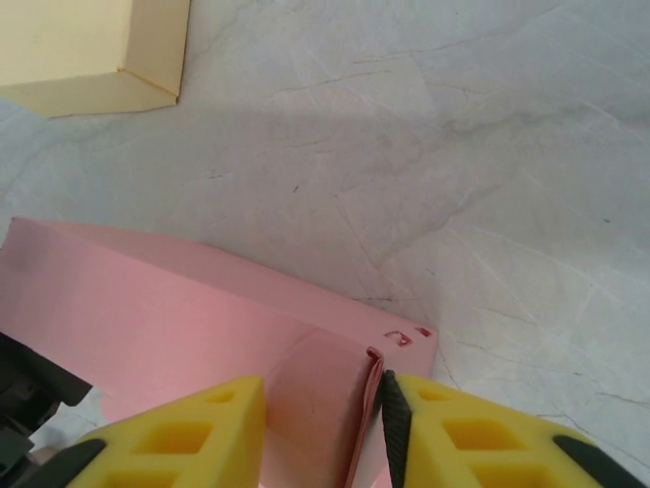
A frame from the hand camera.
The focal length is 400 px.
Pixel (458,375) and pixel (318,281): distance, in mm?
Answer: ~79 millimetres
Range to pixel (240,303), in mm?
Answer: The camera is 105 millimetres from pixel (240,303).
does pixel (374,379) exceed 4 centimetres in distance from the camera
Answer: Yes.
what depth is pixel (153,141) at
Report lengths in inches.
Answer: That's 10.4 inches.
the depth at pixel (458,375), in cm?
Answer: I'd estimate 17.4 centimetres.
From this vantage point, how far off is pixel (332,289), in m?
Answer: Close to 0.203 metres.
